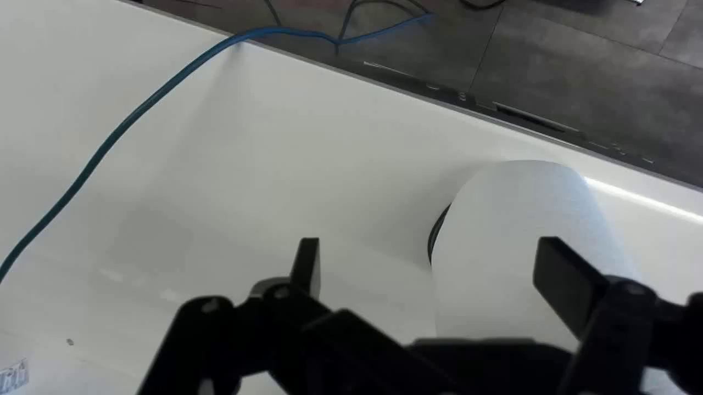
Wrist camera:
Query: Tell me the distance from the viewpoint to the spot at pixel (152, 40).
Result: Roughly 48.5cm
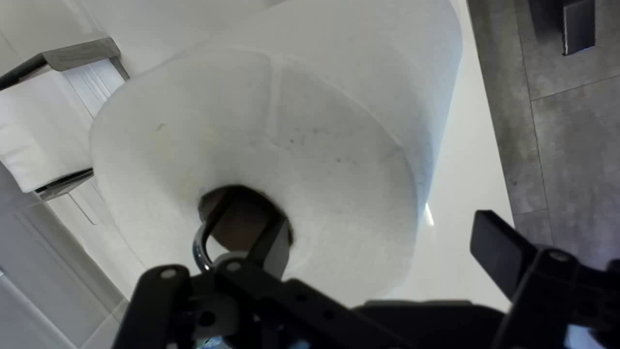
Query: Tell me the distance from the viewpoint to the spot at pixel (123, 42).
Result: Roughly 47.6cm
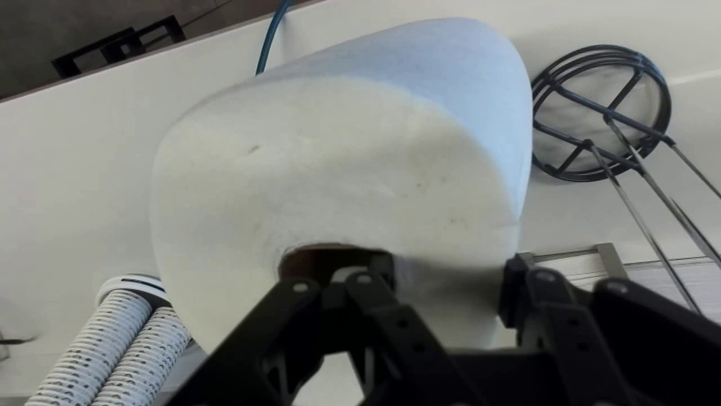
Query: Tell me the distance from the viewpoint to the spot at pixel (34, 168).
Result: Roughly 69.8cm
